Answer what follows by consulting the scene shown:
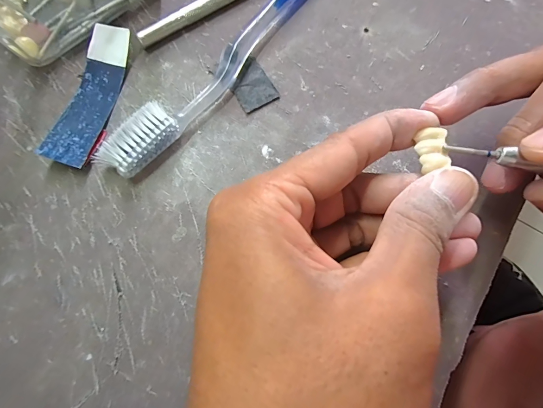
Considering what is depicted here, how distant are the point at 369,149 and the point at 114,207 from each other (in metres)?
0.12

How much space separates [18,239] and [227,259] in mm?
117

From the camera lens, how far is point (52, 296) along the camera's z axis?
0.434ft

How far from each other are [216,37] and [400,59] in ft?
0.34

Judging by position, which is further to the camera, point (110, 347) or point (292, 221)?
point (110, 347)

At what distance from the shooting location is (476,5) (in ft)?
0.59

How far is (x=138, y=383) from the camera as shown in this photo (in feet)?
0.41

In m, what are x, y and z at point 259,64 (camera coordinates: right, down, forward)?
(-0.006, -0.075, 0.164)

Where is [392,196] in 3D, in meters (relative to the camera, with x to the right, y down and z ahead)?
(0.045, -0.003, 0.115)

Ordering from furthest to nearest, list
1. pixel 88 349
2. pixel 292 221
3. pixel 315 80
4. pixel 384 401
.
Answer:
pixel 315 80
pixel 88 349
pixel 292 221
pixel 384 401

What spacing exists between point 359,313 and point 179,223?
9.8cm

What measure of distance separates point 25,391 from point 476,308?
0.636 feet

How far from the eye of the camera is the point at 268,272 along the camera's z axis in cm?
7.4

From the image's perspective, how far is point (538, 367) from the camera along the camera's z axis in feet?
0.93

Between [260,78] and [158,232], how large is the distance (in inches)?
3.70

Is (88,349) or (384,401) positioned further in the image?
(88,349)

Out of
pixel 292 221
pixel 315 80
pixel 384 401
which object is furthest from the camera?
pixel 315 80

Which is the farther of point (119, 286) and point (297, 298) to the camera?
point (119, 286)

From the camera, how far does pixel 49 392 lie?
0.12m

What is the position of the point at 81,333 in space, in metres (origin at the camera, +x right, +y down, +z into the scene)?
(-0.080, 0.055, 0.129)

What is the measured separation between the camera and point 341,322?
6.8 cm

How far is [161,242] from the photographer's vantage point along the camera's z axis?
5.49 inches

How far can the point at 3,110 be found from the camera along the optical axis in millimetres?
153
